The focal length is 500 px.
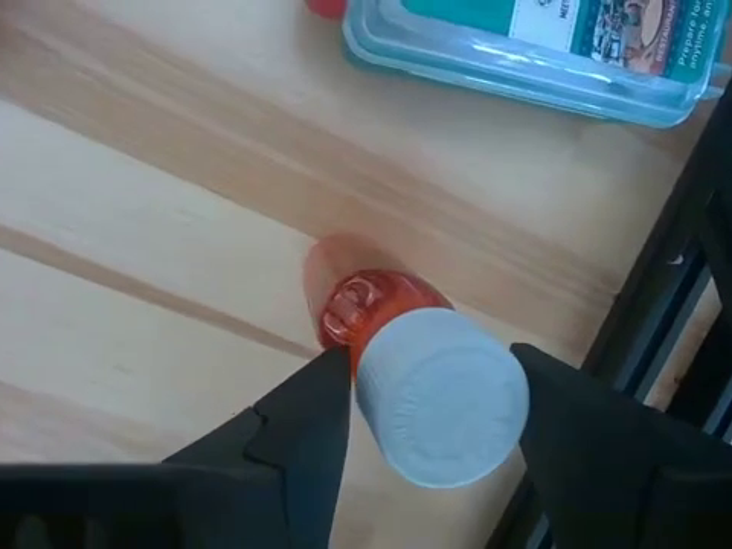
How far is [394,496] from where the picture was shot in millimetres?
217

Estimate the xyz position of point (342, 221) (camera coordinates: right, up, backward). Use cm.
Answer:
(-0.9, 2.0, -18.4)

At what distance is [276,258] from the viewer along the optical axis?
0.599ft

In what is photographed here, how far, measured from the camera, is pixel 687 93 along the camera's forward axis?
0.489ft

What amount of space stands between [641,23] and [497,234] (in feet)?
0.28

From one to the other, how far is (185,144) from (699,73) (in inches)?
6.49

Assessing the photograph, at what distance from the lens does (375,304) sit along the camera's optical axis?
108 millimetres

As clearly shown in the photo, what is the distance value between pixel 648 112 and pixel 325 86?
10.7 cm

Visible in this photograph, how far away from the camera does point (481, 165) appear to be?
0.19 meters

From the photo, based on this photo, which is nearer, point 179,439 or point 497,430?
point 497,430

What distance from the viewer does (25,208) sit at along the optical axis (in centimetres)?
16.3

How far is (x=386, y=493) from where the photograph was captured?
0.708ft

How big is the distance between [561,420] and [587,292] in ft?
0.49

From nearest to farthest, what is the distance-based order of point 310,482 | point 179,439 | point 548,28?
point 310,482, point 548,28, point 179,439

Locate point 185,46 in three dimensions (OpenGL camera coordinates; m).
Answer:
(-0.058, 0.074, -0.161)

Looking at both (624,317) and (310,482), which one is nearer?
(310,482)

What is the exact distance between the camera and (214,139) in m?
0.17

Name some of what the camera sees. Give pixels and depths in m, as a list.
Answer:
- white cap (412, 359): 0.086 m
